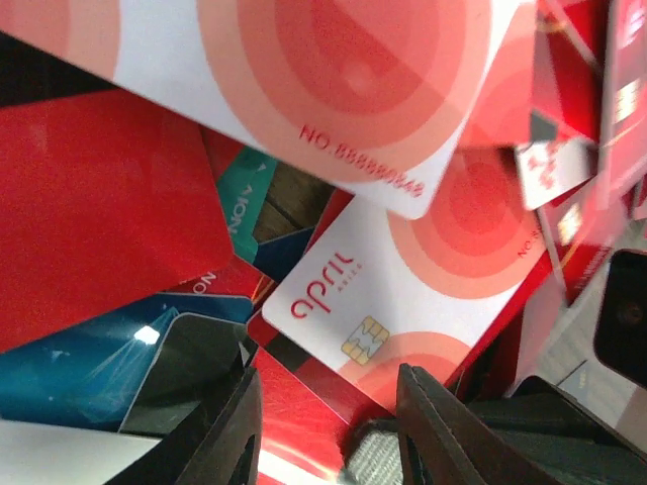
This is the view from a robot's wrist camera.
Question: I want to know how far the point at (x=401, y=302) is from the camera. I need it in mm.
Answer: Its depth is about 108 mm.

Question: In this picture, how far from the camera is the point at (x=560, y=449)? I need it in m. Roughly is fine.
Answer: 0.11 m from the camera.

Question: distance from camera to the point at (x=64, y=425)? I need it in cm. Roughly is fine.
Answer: I'd say 8 cm.

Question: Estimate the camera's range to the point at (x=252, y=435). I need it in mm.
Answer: Maybe 88 mm.

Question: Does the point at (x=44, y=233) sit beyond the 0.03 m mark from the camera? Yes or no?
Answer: yes

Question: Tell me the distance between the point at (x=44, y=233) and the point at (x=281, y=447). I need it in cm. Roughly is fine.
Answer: My estimate is 8 cm.

